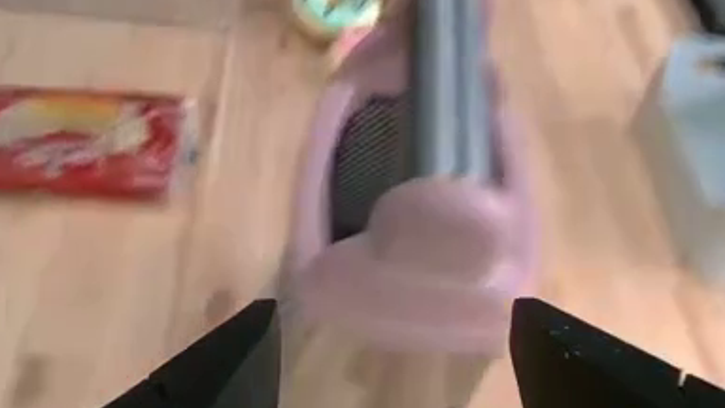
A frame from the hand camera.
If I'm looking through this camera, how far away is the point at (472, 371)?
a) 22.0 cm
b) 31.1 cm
a
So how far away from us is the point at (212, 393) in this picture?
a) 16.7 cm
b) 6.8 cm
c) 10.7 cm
b
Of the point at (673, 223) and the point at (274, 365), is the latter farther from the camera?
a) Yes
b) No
b
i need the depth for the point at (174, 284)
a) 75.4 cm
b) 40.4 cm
b
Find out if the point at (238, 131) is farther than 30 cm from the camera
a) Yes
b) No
a
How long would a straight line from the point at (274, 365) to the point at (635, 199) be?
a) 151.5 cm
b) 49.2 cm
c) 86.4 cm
b
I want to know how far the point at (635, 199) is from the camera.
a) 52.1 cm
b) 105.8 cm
a
